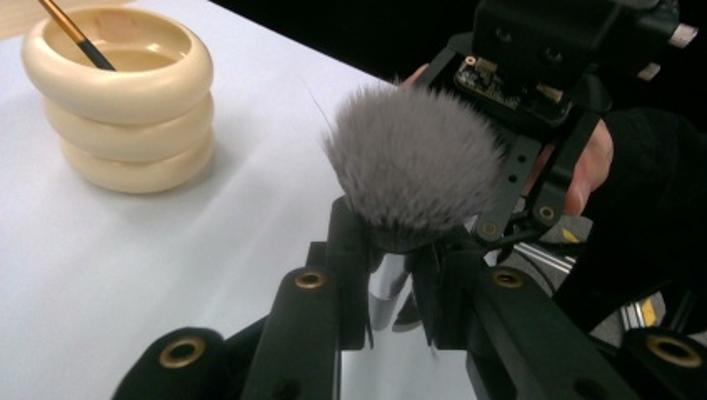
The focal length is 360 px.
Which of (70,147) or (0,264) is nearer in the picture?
(0,264)

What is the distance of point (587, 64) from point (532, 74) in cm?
2.2

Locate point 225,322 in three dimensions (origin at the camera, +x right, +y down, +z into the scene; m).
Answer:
(-0.080, 0.076, 0.225)

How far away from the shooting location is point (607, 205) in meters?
0.28

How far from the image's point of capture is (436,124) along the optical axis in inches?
3.05

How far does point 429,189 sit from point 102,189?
274mm

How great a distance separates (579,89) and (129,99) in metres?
0.23

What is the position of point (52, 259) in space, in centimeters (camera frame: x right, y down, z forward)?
(-18.6, 3.6, 22.2)

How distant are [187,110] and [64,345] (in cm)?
15.2

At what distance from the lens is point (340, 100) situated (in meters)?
0.41

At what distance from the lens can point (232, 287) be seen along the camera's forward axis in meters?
0.24

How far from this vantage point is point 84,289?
215 millimetres

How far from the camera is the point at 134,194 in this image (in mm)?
266

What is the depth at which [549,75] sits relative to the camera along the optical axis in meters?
0.15

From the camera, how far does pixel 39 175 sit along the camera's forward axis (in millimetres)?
255

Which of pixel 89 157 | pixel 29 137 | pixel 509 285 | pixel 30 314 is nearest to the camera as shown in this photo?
pixel 509 285

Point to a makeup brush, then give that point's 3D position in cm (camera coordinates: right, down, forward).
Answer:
(412, 167), at (1.2, -0.7, 7.3)

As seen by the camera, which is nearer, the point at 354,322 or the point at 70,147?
the point at 354,322
